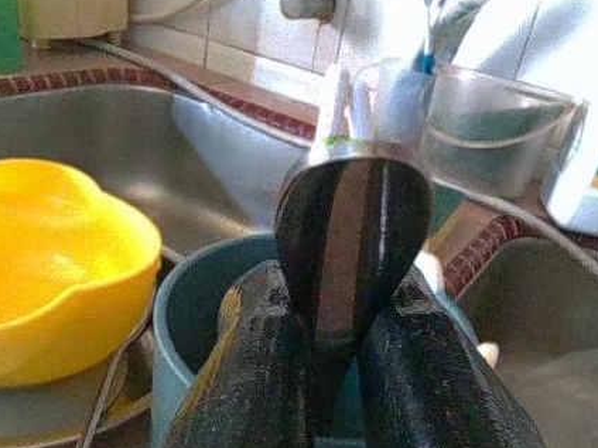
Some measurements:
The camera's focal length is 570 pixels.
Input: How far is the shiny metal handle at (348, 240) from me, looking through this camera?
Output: 0.079m
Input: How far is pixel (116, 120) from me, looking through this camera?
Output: 0.668m
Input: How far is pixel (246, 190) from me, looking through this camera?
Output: 0.643m
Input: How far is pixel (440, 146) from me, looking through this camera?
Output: 0.474m
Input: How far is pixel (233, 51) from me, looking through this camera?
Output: 0.710m
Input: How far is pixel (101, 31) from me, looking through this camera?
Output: 0.722m
